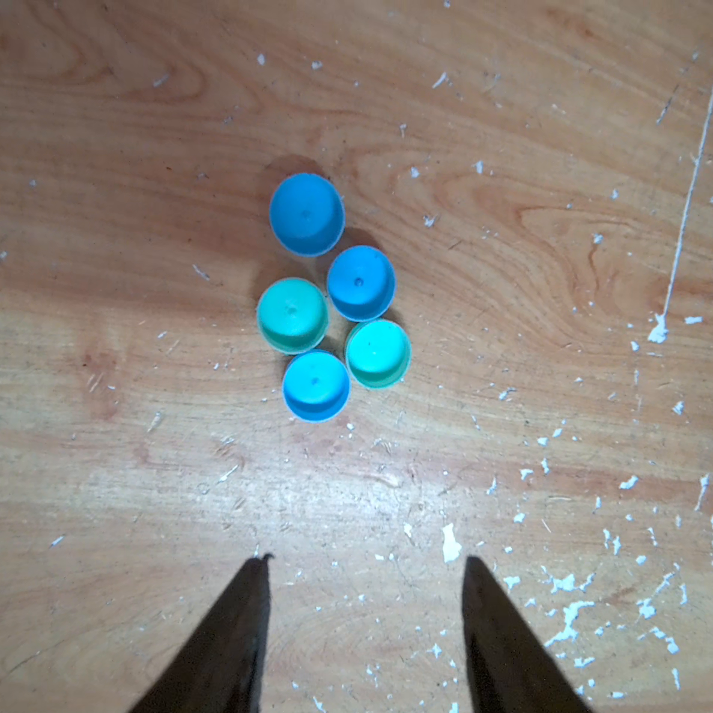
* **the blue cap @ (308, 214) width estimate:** 1.0 in
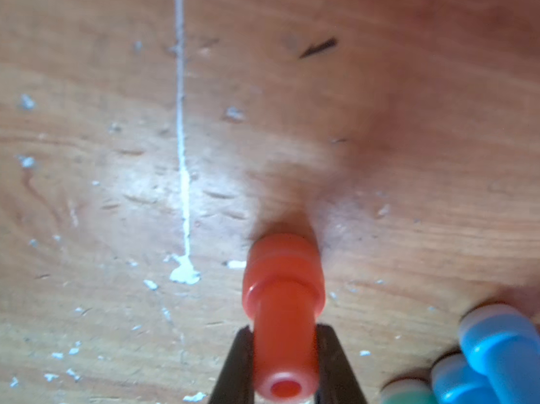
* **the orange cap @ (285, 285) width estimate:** 0.7 in
